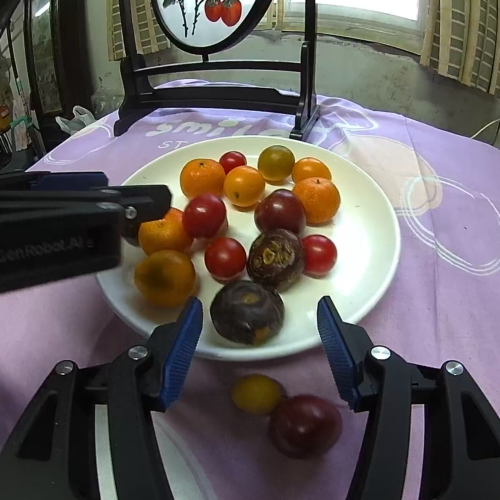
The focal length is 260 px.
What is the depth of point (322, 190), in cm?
21.4
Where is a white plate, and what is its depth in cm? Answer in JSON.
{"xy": [370, 252], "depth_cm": 19.5}
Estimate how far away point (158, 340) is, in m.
0.09
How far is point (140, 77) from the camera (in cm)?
41.6
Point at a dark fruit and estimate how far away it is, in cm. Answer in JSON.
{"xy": [247, 317], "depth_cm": 13.8}
